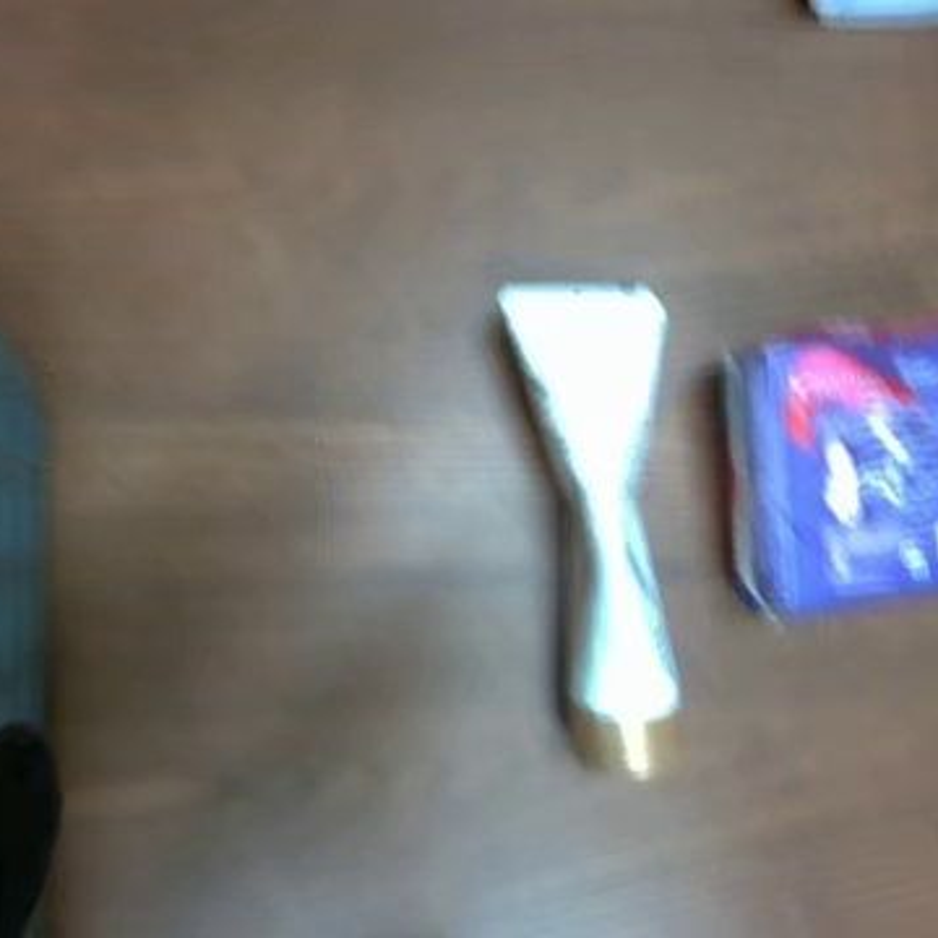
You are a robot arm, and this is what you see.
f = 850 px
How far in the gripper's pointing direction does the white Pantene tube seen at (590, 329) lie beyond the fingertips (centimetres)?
29.5 cm
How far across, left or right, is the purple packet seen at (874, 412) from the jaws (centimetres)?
right 16.9 cm
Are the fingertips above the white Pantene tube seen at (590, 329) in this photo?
no
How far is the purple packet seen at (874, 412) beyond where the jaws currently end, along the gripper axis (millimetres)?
270 mm
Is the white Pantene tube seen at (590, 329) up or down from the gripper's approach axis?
down
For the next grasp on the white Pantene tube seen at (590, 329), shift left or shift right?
right
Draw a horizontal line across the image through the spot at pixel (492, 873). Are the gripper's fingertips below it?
no
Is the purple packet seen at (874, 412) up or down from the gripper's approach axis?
down
